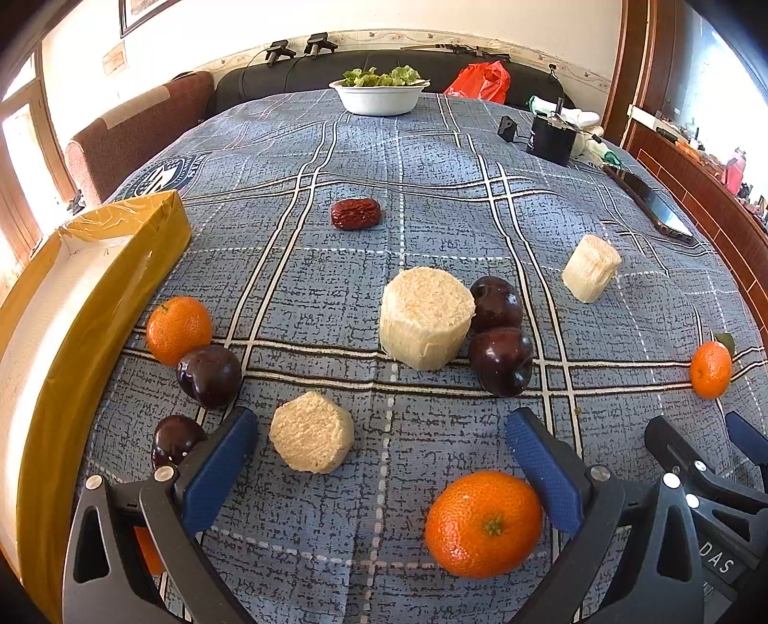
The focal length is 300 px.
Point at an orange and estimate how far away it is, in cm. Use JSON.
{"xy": [484, 523], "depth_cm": 6.6}
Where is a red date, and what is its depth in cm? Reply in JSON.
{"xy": [348, 213], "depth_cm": 17.1}
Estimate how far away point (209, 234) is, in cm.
18.8
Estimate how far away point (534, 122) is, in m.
0.259
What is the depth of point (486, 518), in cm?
6.7
